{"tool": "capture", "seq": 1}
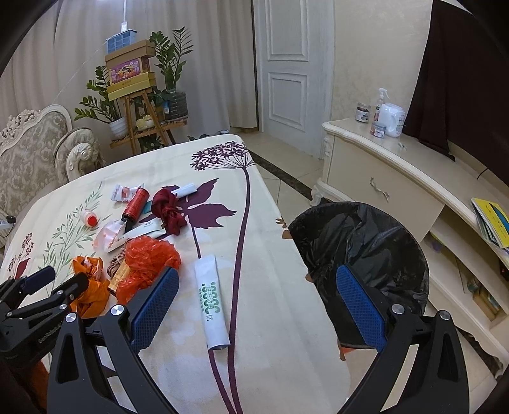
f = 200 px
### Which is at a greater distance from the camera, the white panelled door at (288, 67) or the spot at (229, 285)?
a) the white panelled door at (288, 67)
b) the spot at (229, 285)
a)

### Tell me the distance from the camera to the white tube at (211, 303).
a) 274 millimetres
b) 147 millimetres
b)

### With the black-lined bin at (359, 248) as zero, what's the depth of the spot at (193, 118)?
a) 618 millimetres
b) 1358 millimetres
b)

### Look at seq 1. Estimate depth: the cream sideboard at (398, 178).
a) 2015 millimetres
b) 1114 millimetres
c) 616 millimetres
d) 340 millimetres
c)

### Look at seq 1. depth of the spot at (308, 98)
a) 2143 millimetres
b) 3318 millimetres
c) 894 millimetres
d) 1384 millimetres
d)

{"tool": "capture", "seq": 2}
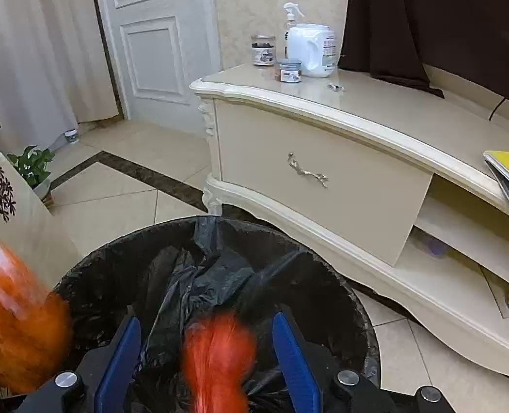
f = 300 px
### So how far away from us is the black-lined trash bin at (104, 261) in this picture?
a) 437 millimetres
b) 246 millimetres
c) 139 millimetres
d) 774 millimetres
b)

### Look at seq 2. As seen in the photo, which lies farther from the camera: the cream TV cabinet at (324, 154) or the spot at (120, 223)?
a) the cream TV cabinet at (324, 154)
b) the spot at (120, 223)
b)

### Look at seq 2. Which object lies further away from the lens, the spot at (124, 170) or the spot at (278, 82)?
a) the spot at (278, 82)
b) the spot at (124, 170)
b)

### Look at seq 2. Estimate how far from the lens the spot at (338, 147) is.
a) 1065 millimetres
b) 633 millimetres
b)

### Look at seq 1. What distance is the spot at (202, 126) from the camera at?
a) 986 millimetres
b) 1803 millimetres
b)

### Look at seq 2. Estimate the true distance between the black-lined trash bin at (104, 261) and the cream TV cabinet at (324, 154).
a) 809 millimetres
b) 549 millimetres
b)

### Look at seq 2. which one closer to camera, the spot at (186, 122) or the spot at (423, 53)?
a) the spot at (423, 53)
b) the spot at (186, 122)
a)

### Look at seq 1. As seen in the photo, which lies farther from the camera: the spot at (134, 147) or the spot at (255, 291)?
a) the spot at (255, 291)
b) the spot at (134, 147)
b)

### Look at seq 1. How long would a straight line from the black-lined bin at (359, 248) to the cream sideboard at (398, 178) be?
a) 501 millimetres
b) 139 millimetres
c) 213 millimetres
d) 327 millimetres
a)

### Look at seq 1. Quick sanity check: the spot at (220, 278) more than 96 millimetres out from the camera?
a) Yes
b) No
a)

